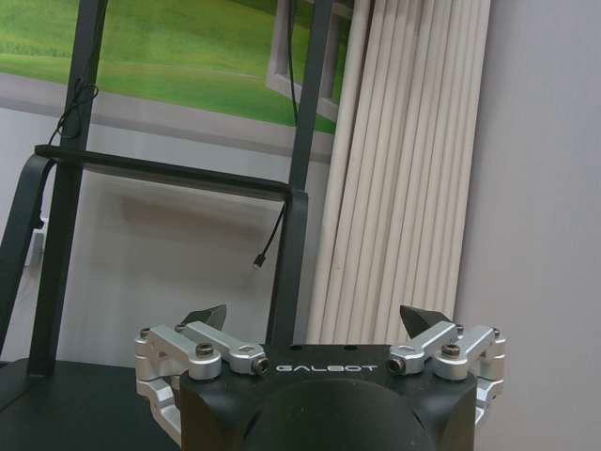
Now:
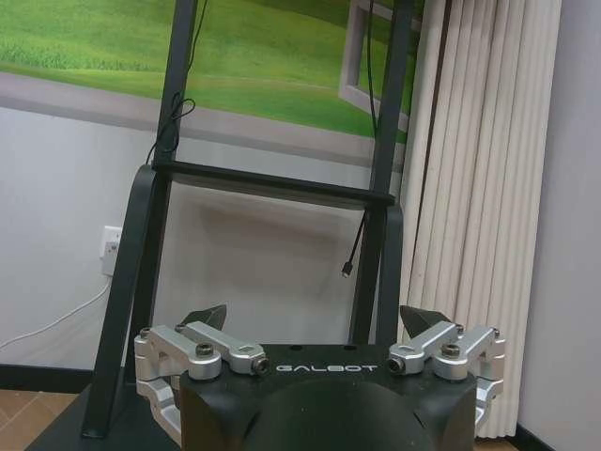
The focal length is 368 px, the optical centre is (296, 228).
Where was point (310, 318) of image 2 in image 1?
[235, 310]
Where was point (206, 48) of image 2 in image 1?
[126, 34]
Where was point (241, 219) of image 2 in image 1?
[163, 209]
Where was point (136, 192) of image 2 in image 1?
[26, 177]
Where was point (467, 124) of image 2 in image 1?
[390, 113]
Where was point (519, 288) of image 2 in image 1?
[445, 282]
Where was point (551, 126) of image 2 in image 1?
[482, 116]
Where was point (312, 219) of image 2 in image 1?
[237, 210]
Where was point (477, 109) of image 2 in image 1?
[401, 97]
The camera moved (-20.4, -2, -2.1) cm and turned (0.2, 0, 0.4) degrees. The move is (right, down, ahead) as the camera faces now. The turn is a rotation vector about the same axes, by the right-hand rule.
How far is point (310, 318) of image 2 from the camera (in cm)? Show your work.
In image 1: (235, 310)
Lens distortion: small
Without the rotation = (235, 310) rotated by (-0.2, 0, -0.4) degrees = (236, 312)
Shift in x = 236 - 310 = -74 px
Pixels from centre = 236 - 296 = -60 px
Depth = (focal length · move right - pixels from centre · move ahead) / shift = (368 · (-20.4) - (-60) · (-2.1)) / (-74) = (-7507.2 - 126) / (-74) = -7633.2 / (-74) = 103.2 cm
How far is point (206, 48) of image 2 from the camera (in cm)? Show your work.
In image 1: (126, 34)
Lens distortion: small
Without the rotation = (126, 34) rotated by (-0.2, 0, -0.4) degrees = (125, 37)
Shift in x = 125 - 206 = -81 px
Pixels from centre = 125 - 296 = -171 px
Depth = (focal length · move right - pixels from centre · move ahead) / shift = (368 · (-20.4) - (-171) · (-2.1)) / (-81) = (-7507.2 - 359.1) / (-81) = -7866.3 / (-81) = 97.1 cm
